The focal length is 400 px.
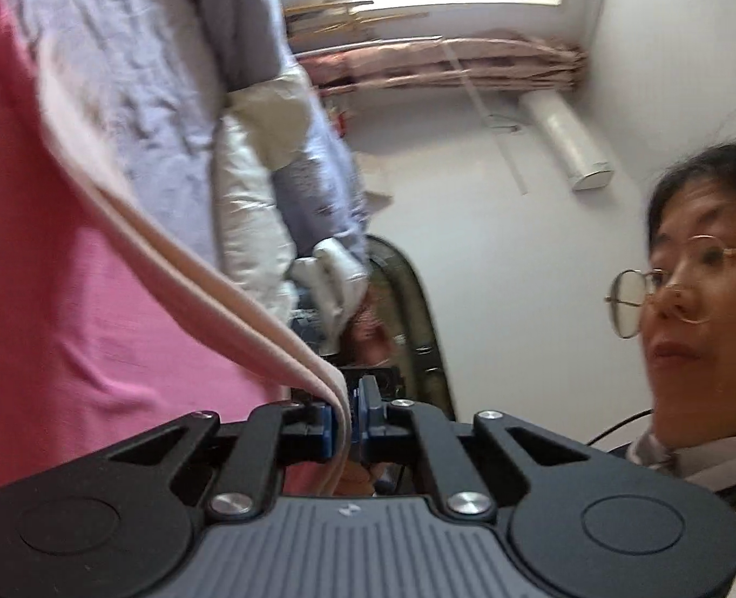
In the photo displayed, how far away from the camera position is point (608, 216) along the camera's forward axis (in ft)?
6.935

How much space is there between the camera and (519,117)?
248.1 centimetres

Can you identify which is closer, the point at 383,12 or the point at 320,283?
the point at 320,283

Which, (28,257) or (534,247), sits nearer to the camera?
(28,257)

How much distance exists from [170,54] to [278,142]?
0.449m

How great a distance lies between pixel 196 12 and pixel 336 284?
74.6 centimetres

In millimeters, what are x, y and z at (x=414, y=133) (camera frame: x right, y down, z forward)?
(309, -1075, 2478)

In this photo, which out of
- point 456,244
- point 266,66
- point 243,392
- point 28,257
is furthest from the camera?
point 456,244

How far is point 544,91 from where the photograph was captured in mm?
2363

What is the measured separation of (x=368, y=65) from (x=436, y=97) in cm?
62.6

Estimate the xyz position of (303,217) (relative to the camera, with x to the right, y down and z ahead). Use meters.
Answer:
(-0.199, -0.253, 1.229)

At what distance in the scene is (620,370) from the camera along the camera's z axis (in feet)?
5.855

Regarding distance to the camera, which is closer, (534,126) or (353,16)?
(353,16)

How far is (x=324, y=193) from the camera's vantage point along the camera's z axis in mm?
1253

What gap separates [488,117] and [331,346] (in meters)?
2.192

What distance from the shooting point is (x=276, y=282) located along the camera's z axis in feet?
2.689

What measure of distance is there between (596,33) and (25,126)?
3042 millimetres

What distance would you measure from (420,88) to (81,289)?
256.2cm

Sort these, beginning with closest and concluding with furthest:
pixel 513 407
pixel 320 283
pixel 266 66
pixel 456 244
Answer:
pixel 266 66 < pixel 320 283 < pixel 513 407 < pixel 456 244

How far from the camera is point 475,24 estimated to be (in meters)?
2.048

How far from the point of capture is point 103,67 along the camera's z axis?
29.5cm

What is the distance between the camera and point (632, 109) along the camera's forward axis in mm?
1942

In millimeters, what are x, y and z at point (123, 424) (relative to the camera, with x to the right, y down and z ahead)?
(-196, 103, 272)
